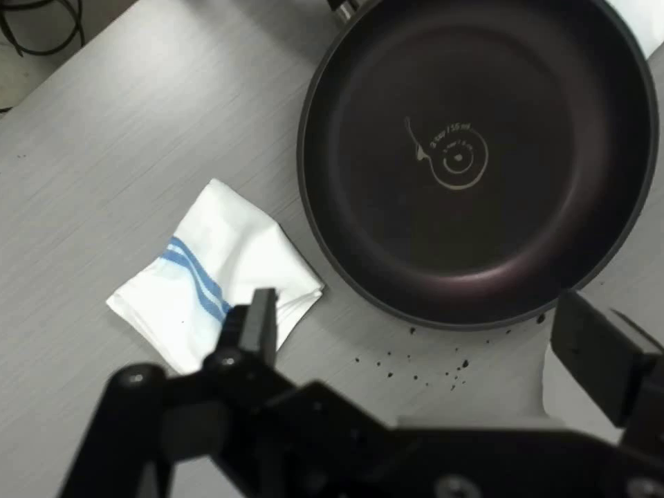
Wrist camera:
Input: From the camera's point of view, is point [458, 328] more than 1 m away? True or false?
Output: False
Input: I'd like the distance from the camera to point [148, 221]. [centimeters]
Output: Approximately 46.3 cm.
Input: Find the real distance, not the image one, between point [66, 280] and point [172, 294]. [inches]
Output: Around 3.8 in.
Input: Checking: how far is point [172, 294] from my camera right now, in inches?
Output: It's about 18.8 in away.
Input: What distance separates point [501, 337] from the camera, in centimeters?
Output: Maybe 52.5 cm.
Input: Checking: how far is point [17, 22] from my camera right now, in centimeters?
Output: Somewhere near 119.0 cm.
